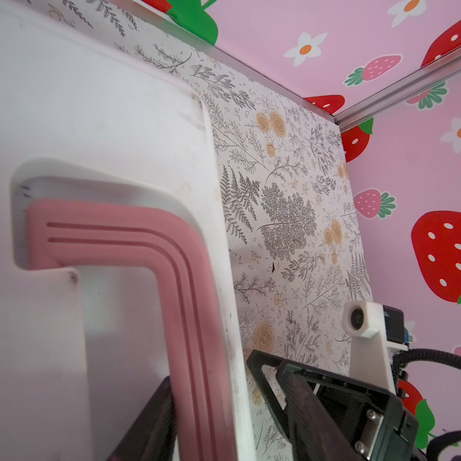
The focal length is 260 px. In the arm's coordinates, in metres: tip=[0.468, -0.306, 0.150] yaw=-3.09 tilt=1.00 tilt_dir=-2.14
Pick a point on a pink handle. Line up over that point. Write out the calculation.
Pink handle: at (77, 232)
Going straight down, the gripper lands at: (222, 388)
Offset right in the picture ≈ -0.056 m
Offset up in the picture ≈ 0.046 m
Picture right, in the arm's axes = (cos(yaw), sin(yaw)) = (cos(-3.09), sin(-3.09)) = (-0.999, -0.052)
Picture up, in the arm's axes = (-sin(yaw), cos(yaw)) = (0.052, -0.999)
Move = offset right · picture right + offset up · picture up = -0.056 · (-0.999, -0.052) + 0.046 · (0.052, -0.999) = (0.058, -0.043) m
New position = tip + move = (0.468, -0.306) + (0.058, -0.043) = (0.526, -0.349) m
Distance to move = √(0.058² + (-0.043)²) = 0.072 m
Lined up already (within 0.02 m)? 0.072 ≥ 0.02, so no
